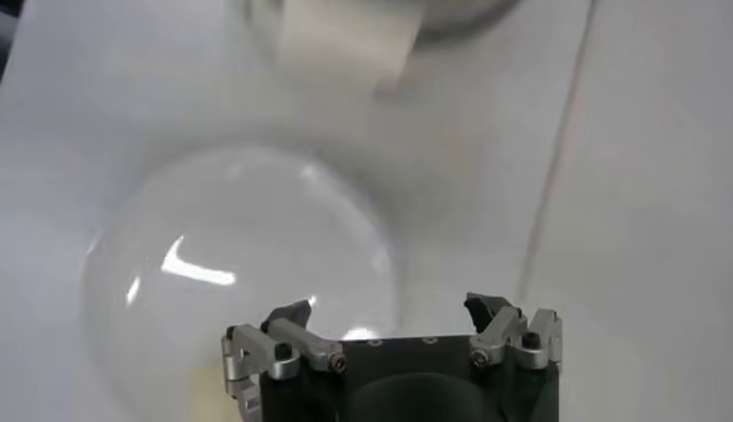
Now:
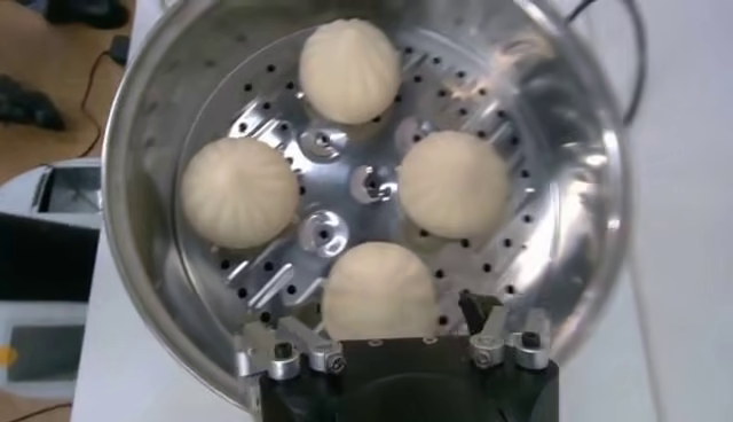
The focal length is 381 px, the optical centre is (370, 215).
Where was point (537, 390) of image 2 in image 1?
on the gripper
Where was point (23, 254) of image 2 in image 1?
out of view
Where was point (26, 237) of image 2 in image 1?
out of view
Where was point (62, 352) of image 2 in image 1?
out of view
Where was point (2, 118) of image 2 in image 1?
out of view
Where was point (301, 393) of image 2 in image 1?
on the gripper
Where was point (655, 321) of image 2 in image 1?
[568, 154]
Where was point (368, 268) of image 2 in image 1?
out of view
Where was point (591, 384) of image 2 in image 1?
[500, 181]
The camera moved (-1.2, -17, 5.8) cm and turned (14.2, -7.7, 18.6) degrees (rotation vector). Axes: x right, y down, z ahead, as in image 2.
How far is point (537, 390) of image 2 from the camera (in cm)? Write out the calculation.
Match in image 1: it moves with the camera, so can't triangulate
Estimated depth ≈ 12.9 cm
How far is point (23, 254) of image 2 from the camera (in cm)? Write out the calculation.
Match in image 1: out of view, so can't triangulate
Estimated depth ≈ 70.8 cm
